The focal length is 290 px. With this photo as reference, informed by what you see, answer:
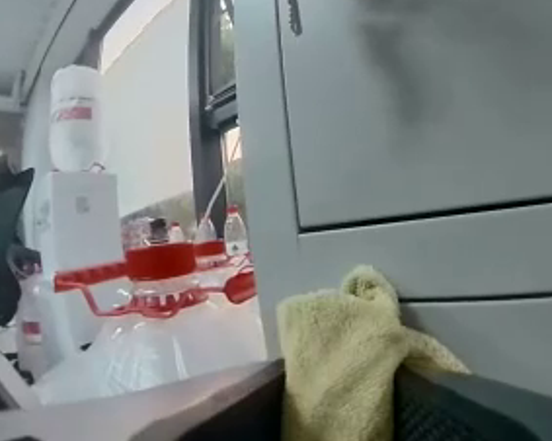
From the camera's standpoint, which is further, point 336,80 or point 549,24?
point 336,80

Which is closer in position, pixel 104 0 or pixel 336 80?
pixel 336 80

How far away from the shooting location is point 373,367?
7.9 cm

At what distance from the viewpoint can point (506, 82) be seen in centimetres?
7.6

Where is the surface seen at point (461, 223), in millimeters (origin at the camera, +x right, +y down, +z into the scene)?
(64, 1, 89)

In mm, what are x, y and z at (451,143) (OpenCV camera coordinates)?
(61, -28, 90)

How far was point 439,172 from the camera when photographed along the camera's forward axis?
0.093 meters

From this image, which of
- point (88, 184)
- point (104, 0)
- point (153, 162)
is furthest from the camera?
point (104, 0)

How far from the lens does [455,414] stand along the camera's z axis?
0.178 ft

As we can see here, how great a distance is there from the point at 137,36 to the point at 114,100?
0.531m

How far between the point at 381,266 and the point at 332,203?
0.033 meters

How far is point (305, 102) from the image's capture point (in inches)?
5.05

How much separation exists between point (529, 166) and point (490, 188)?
0.050 feet

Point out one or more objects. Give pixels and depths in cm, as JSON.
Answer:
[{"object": "small yellow cloth", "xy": [340, 397], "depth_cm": 8.0}]

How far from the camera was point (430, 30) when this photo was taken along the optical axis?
0.299ft

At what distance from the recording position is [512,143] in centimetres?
7.7

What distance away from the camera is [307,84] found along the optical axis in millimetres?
127

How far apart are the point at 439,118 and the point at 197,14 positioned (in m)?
1.703
